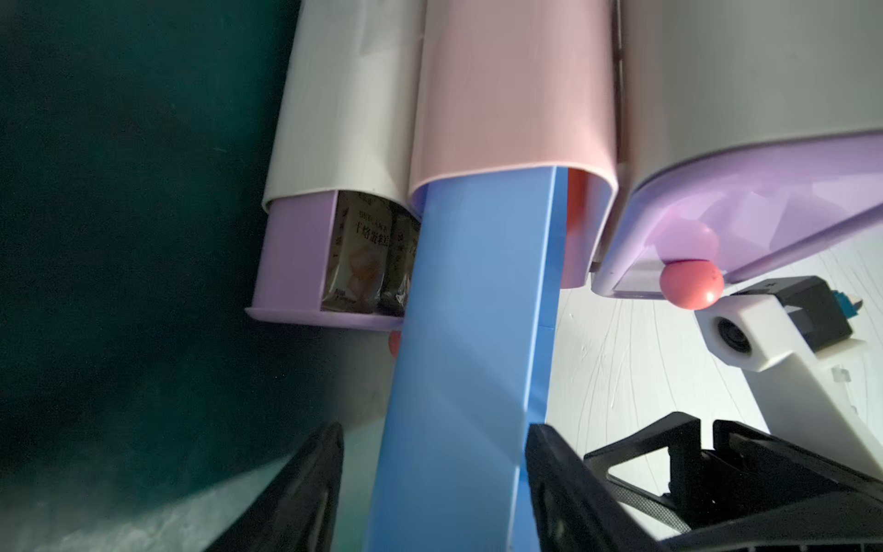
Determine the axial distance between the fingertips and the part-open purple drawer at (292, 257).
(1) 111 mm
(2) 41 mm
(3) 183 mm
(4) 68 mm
2

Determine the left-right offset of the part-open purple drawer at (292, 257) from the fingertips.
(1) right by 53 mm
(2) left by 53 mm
2

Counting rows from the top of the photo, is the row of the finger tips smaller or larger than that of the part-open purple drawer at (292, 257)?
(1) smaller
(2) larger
2

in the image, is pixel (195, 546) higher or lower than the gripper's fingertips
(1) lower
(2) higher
1

